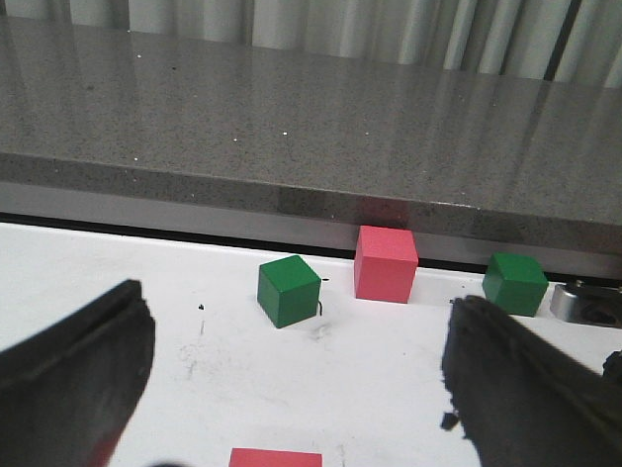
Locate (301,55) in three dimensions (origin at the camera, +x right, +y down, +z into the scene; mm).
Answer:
(-21, -379, 1021)

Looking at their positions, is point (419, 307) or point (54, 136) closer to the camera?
point (419, 307)

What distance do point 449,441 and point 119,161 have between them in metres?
0.44

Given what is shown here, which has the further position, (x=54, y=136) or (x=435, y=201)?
(x=54, y=136)

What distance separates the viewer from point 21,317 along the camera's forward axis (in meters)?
0.47

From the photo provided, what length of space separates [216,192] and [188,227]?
6.4cm

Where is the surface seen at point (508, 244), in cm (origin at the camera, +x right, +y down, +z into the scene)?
(23.2, 1.3, 57.5)

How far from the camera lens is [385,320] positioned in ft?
1.72

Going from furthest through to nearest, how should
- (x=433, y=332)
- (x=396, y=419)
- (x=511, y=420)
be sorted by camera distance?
(x=433, y=332)
(x=396, y=419)
(x=511, y=420)

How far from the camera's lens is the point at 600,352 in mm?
516

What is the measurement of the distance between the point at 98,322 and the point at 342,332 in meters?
0.43

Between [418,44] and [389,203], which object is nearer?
[389,203]

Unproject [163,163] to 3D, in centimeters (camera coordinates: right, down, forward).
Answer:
(-17.2, -8.1, 56.3)

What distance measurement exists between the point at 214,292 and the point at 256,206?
0.11 metres

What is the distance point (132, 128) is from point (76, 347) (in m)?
0.61

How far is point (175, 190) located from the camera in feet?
1.85

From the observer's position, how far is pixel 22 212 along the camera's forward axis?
594 millimetres

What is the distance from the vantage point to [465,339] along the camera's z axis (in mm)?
102

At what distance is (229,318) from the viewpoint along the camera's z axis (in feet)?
1.65

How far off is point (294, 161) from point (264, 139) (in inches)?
2.89

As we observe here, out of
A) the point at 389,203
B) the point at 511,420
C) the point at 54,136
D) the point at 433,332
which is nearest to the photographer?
the point at 511,420

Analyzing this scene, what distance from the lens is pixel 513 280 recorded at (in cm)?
52.4

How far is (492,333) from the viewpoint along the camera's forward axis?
92 mm
